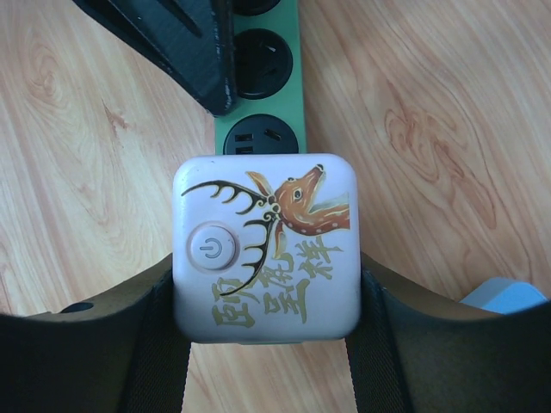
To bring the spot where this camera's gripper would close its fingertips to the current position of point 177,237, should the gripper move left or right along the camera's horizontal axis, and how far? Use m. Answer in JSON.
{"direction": "left", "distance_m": 0.026}

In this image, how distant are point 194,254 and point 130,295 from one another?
0.02 metres

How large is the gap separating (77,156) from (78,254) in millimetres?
68

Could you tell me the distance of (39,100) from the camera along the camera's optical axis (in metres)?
0.24

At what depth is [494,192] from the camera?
17.1cm

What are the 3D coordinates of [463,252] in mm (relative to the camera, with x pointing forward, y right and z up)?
(174, 101, -25)

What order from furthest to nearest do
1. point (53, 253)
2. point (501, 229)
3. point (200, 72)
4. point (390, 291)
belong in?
point (53, 253) → point (501, 229) → point (200, 72) → point (390, 291)

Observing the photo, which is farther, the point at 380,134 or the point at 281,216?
the point at 380,134

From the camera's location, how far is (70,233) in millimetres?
230

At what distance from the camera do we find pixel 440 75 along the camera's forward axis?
0.587 feet

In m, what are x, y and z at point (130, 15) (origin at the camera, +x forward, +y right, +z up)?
(0.137, -0.059, 0.078)

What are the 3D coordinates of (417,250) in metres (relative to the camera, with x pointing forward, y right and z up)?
(0.179, 0.078, -0.025)

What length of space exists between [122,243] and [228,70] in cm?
13.7

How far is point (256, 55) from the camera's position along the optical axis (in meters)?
0.16

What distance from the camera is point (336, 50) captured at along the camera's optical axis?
19.2 centimetres

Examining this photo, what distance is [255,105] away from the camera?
16.3 centimetres

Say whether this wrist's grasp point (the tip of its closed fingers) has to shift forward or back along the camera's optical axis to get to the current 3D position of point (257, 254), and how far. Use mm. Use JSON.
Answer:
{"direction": "back", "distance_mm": 55}

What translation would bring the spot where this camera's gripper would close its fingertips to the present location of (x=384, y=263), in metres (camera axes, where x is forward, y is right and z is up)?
(0.034, 0.063, -0.012)

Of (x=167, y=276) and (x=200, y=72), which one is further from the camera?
(x=200, y=72)

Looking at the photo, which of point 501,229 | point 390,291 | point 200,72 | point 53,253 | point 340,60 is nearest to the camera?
point 390,291

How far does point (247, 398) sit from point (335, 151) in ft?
0.51

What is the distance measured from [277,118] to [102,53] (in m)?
0.15

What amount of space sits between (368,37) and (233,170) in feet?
0.46

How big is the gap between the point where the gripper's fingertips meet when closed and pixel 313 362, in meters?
0.09

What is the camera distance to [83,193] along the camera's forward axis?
22.8cm

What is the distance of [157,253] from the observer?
214mm
